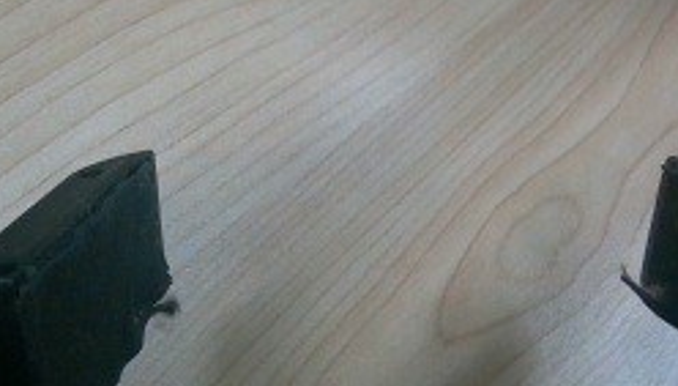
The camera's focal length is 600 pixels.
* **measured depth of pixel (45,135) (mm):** 137
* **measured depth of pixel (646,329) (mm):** 122
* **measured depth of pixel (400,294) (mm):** 124
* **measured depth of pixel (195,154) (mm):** 136
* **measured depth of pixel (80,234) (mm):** 74
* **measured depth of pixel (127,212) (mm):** 85
